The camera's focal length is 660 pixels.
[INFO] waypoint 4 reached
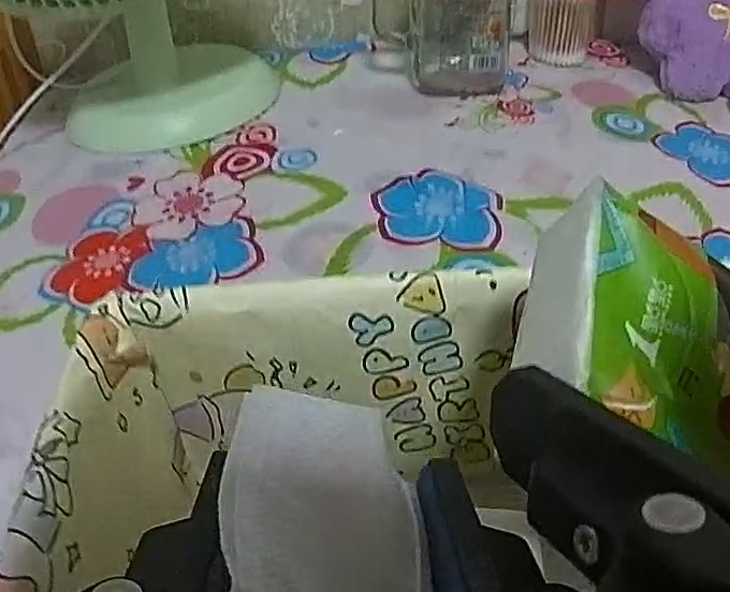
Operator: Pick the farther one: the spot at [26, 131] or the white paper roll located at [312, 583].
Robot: spot at [26, 131]
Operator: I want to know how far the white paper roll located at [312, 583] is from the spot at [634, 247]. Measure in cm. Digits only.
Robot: 7.8
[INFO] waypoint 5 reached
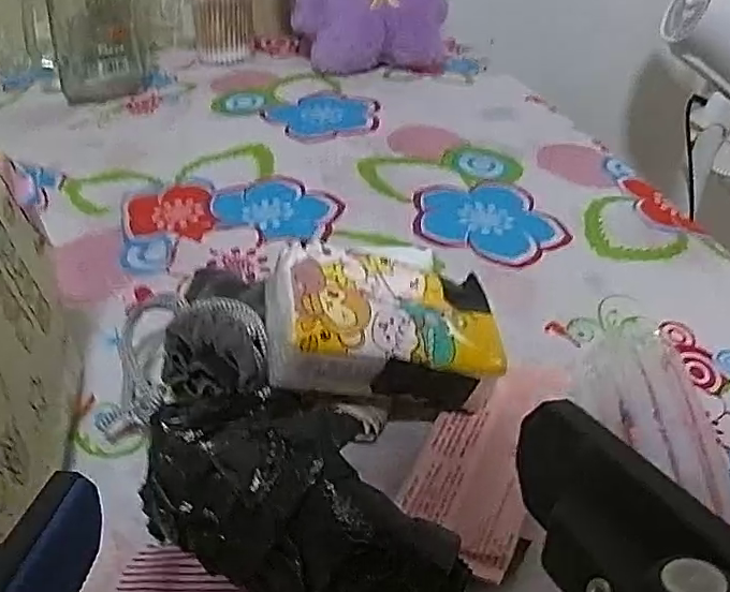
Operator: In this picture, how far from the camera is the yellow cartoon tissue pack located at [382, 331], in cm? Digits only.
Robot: 19.6
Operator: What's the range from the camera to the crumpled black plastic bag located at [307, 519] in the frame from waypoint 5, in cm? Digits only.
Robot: 16.0
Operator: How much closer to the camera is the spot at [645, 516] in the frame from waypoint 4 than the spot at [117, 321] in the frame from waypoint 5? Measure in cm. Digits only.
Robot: 20.6
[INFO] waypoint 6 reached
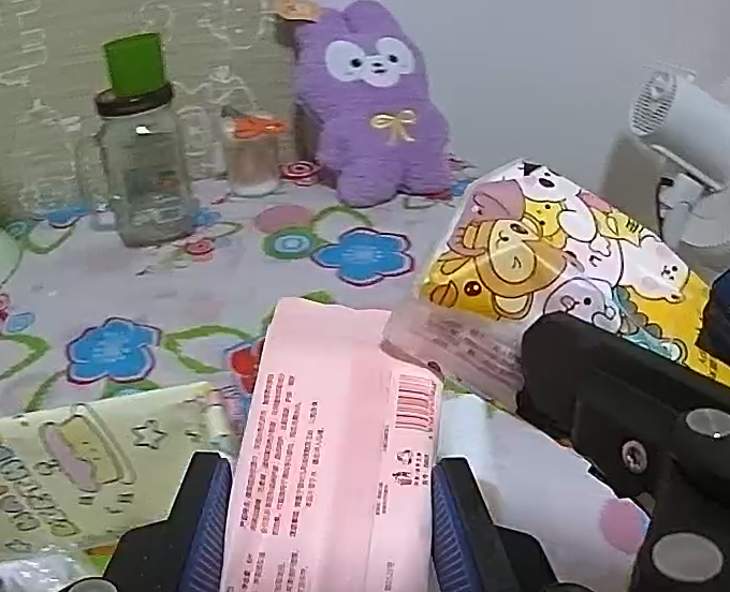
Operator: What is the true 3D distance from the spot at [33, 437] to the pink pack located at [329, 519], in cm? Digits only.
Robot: 19.3
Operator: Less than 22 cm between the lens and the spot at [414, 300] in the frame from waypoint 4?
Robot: yes
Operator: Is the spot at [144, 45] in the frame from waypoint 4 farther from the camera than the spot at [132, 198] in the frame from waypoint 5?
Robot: yes
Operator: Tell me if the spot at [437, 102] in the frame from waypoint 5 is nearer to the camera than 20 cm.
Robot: no
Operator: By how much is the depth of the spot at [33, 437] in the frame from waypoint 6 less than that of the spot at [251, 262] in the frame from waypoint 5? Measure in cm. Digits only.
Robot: 5.1
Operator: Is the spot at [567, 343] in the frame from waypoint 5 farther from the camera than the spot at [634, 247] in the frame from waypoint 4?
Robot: yes
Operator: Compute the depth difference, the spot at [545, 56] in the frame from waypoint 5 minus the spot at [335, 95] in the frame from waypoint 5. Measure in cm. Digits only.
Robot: 24.0
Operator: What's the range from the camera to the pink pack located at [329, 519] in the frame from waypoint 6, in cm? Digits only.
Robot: 11.5
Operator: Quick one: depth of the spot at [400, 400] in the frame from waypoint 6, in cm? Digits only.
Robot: 12.9
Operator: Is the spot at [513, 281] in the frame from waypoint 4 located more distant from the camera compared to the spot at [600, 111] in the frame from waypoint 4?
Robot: no
